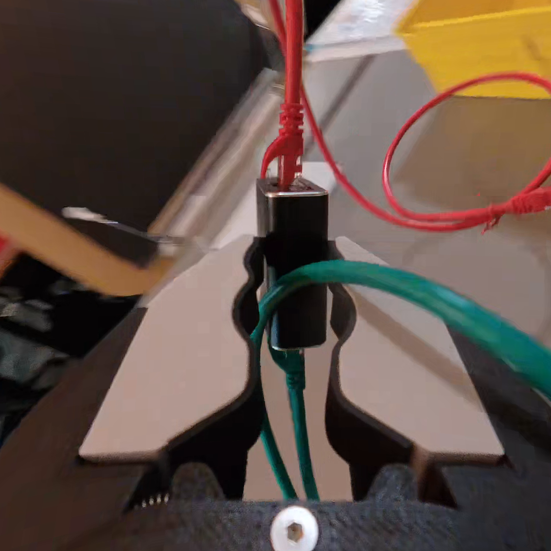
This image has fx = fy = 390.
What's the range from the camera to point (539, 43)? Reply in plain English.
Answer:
About 30.5 centimeters.
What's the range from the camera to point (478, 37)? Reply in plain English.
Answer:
About 33.8 centimeters.
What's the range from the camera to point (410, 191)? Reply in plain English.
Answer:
About 40.8 centimeters.
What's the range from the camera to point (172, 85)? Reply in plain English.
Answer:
About 39.2 centimeters.
